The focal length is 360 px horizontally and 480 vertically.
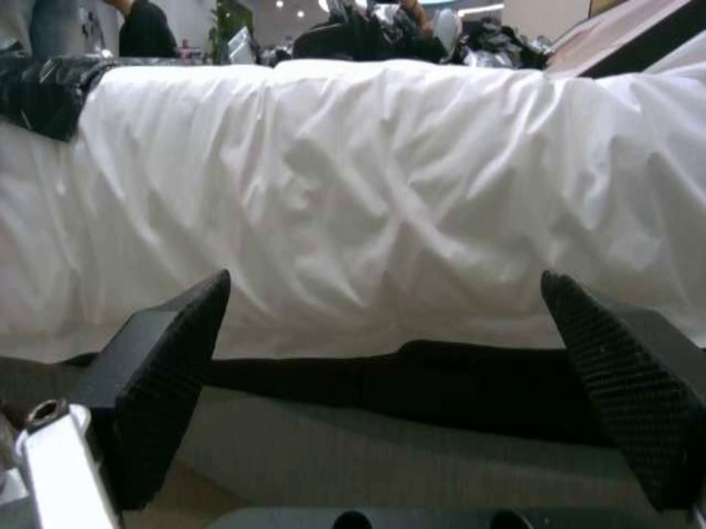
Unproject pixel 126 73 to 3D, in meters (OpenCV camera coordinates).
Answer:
(-0.291, -0.183, 0.454)

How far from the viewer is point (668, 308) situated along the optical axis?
0.996 ft

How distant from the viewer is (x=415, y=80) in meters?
0.409

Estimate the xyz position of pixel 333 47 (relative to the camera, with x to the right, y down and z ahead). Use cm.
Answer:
(-3.9, -29.2, 64.1)

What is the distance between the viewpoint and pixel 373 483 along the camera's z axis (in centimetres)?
48.6

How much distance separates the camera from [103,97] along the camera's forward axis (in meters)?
0.442

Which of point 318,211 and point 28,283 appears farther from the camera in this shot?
point 28,283

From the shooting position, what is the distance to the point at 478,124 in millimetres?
371

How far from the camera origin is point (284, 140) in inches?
16.62

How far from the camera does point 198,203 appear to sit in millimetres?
427

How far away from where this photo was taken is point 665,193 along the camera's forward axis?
0.939 feet

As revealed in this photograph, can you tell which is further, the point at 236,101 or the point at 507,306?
the point at 236,101

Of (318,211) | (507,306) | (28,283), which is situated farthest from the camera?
(28,283)

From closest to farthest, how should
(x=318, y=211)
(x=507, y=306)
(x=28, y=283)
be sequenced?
(x=507, y=306) < (x=318, y=211) < (x=28, y=283)

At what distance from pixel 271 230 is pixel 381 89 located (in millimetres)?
177

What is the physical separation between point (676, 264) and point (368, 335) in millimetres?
285

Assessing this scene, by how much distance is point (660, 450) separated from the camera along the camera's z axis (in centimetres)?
7.8

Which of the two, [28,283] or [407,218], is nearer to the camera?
[407,218]

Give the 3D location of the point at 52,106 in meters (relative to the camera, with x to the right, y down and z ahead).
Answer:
(-0.379, -0.150, 0.448)

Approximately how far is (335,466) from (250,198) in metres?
0.299

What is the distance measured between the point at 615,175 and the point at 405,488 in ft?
1.185

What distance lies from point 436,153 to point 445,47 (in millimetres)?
610

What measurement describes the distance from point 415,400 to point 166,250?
33.9 cm
